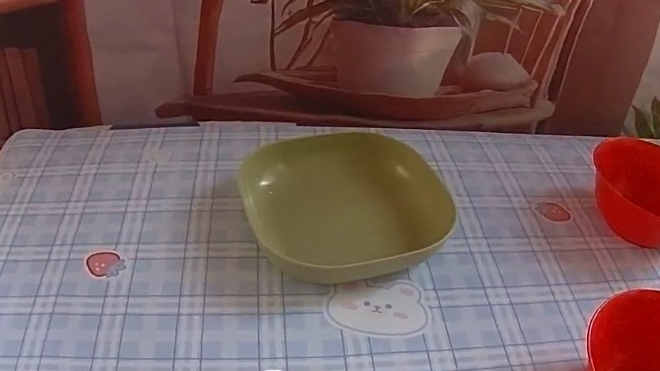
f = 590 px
Estimate the green plate @ x=345, y=205's real width, not how big it looks in the image.
14.3 cm

Which of the green plate @ x=345, y=205 and the blue checked cloth is at the front, depth-wise?
the blue checked cloth

